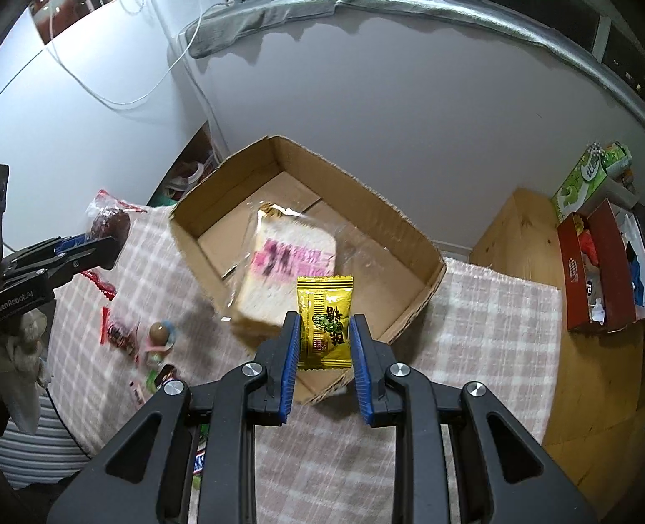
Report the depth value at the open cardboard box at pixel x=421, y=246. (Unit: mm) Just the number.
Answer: 216
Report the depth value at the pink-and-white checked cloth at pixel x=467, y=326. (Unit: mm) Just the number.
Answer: 226
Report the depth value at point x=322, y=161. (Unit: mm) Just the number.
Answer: 258
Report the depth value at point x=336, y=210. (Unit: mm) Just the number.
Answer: 295
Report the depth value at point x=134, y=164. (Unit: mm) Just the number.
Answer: 471
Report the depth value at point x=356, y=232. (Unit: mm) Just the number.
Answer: 280
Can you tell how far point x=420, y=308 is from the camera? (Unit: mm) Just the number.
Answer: 178
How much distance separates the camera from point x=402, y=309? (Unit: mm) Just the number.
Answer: 237
